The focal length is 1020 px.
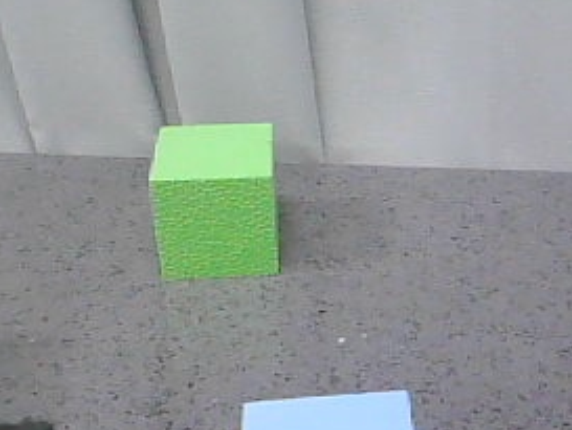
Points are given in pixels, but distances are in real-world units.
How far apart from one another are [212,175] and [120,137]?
0.17 m

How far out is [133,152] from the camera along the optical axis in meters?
0.68

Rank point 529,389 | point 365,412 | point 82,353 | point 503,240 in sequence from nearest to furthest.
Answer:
1. point 365,412
2. point 529,389
3. point 82,353
4. point 503,240

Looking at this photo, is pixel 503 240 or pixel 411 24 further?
pixel 411 24

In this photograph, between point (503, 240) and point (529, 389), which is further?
point (503, 240)

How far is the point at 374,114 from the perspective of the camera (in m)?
0.65

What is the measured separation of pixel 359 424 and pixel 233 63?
0.32 m

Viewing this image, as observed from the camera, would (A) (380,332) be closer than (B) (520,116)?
Yes

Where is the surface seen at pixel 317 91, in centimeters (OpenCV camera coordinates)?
(2.0, -7.8, 65.5)

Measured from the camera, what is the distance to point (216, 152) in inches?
21.57

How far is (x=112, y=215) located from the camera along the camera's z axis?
2.035ft

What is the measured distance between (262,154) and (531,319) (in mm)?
163

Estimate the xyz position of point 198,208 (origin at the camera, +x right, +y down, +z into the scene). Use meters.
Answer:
(-0.044, -0.003, 0.531)

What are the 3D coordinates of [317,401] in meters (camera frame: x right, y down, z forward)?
(0.011, 0.067, 0.372)

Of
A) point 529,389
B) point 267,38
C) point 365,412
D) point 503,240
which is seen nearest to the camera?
point 365,412

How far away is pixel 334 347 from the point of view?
1.639 ft

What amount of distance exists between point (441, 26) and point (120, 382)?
28.6cm

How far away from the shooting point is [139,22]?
64.7 cm

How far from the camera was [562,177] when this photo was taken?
0.64 meters

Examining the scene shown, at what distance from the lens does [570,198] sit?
2.004 ft

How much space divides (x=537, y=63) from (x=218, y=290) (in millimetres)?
238

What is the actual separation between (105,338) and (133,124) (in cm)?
19.5

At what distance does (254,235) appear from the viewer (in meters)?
0.54
